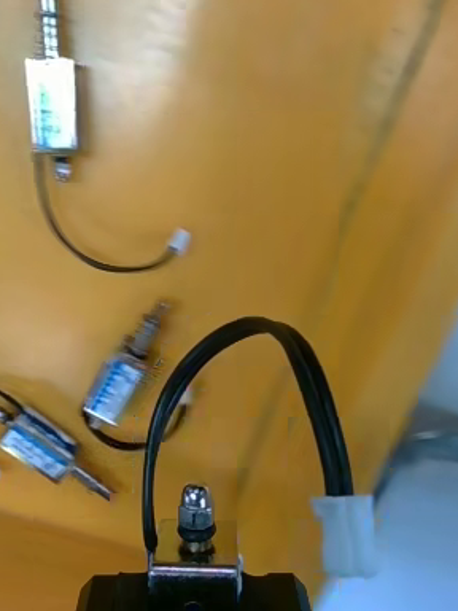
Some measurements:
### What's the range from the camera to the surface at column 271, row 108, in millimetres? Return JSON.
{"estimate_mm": 215}

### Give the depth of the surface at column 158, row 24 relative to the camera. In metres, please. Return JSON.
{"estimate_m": 0.206}

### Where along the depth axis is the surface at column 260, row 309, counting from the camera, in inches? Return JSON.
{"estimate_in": 9.4}

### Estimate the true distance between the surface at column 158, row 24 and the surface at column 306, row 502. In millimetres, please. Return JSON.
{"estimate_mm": 161}

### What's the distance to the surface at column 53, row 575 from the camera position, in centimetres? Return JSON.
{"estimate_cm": 25.2}

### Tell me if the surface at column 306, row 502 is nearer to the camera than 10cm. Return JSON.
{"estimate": false}

